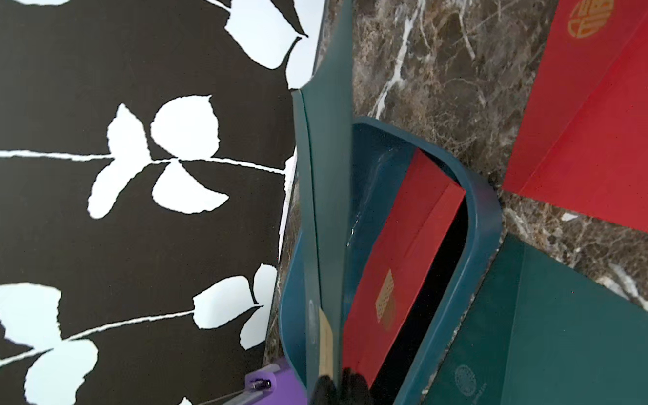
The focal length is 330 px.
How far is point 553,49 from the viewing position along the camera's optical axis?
0.712 feet

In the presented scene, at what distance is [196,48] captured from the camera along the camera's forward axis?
0.387 meters

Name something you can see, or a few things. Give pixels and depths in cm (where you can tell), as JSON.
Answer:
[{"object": "teal box", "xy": [483, 203], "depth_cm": 20.5}, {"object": "held green envelope", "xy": [328, 182]}]

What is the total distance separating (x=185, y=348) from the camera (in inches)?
19.02

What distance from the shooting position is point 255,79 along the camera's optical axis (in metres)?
0.437

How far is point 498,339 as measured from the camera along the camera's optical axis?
0.240 m

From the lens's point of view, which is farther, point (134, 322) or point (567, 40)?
point (134, 322)

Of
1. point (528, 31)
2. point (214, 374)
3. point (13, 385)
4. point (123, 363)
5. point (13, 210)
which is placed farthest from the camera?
point (214, 374)

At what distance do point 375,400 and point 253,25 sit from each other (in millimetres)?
406

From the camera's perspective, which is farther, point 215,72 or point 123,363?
point 123,363

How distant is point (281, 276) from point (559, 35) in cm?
41.1

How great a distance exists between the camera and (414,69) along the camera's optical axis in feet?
1.022

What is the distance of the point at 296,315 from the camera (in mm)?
361

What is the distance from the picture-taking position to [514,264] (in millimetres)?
233

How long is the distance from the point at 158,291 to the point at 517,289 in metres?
0.415

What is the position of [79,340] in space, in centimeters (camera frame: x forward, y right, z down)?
(40.1, -28.8, 15.2)

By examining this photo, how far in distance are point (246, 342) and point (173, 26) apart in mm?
434

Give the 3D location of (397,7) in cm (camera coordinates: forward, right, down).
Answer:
(32.9, 7.5, -18.5)
